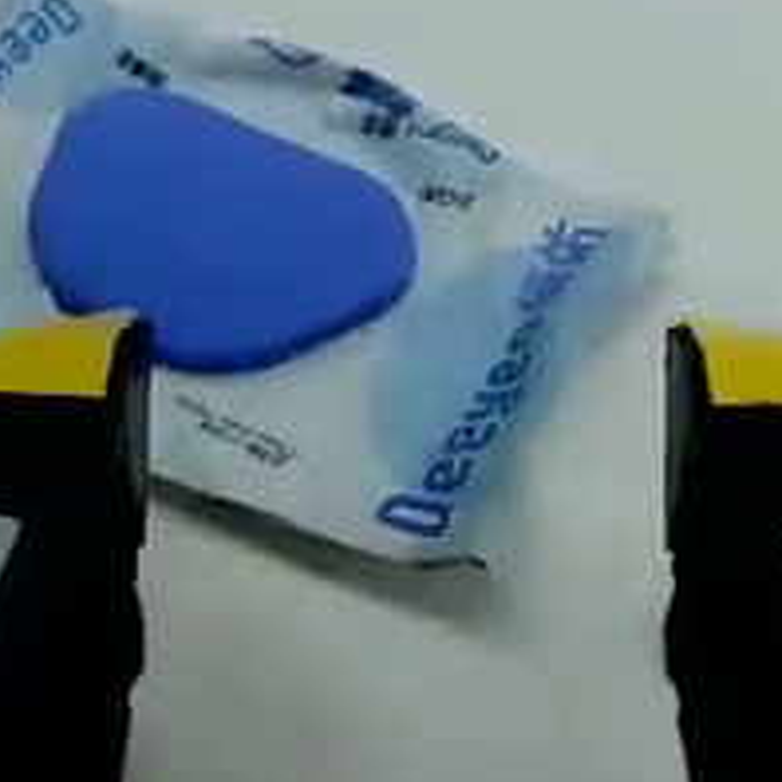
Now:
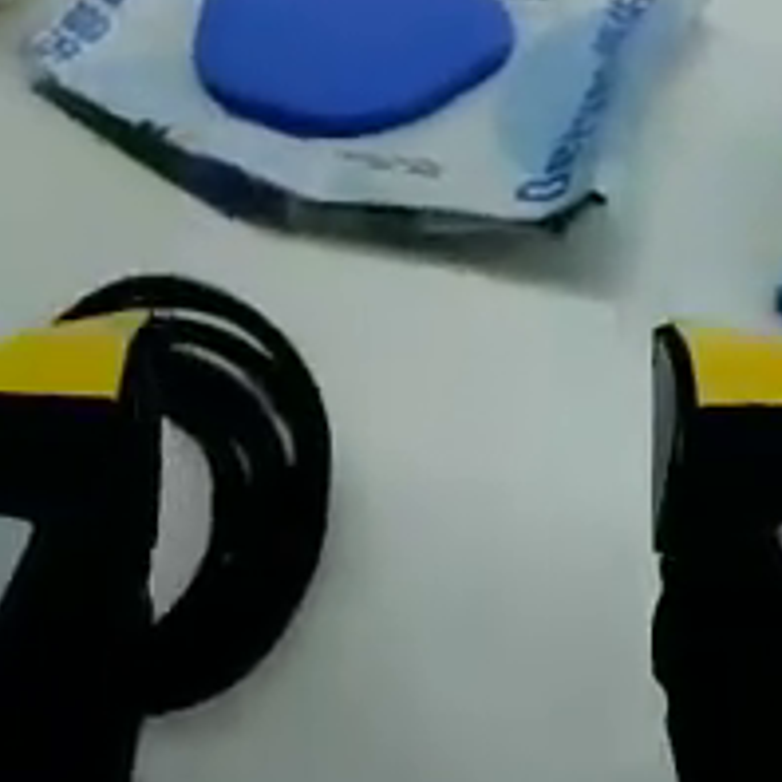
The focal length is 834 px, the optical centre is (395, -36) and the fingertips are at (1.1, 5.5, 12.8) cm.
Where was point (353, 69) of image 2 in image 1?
[210, 275]
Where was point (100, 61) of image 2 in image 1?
out of view
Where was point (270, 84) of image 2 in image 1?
[109, 278]
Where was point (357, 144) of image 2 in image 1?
[197, 386]
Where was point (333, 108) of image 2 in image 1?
[178, 329]
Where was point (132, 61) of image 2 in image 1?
out of view
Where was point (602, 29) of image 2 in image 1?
[530, 276]
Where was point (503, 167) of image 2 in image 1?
[368, 469]
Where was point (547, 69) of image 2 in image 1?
[449, 325]
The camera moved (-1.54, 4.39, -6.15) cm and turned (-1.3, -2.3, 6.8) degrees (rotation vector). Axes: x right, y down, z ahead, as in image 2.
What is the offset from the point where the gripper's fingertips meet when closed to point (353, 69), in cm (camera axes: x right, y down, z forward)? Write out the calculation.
Same point in image 1: (210, 275)
Lens distortion: too large to triangulate
Depth ≈ 24.9 cm
Right of the camera = (x - centre x) * depth / focal length = (353 - 395) * 24.9 / 834 = -1.3 cm
Down from the camera = (y - centre y) * depth / focal length = (69 - (-36)) * 24.9 / 834 = 3.1 cm
From the fingertips = (right, down, depth) - fingertips = (-1.3, 3.1, 24.9) - (1.1, 5.5, 12.8) = (-2.4, -2.4, 12.1) cm
Between the fingers? no
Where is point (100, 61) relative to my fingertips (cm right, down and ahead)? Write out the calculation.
Same point in image 1: out of view, so can't triangulate
Depth ≈ 27.7 cm
Right of the camera ≈ -10.3 cm
Down from the camera ≈ 3.4 cm
From the fingertips = (right, down, depth) - fingertips = (-10.3, 3.4, 27.7) - (1.1, 5.5, 12.8) = (-11.4, -2.1, 14.9) cm
Between the fingers? no
